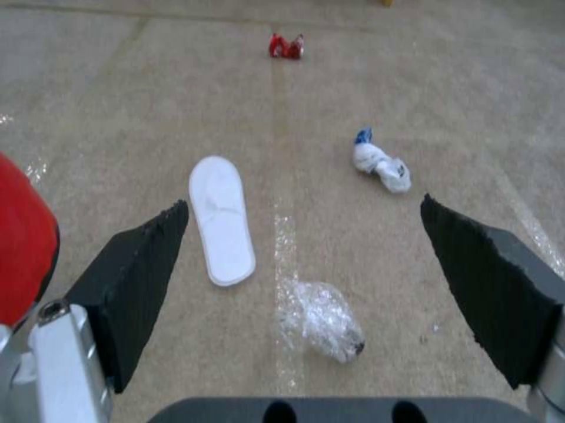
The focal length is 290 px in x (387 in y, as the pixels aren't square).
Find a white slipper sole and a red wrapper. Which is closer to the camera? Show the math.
White slipper sole: pixel (222, 218), depth ≈ 57.4 cm
Red wrapper: pixel (286, 46), depth ≈ 99.8 cm
Compare the depths: 57.4 < 99.8
Closer to the camera: white slipper sole
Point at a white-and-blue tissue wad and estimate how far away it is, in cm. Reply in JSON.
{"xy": [379, 164], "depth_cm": 64.4}
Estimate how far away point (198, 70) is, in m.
0.94
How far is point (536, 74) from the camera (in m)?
1.08
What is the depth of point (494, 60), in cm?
113.5
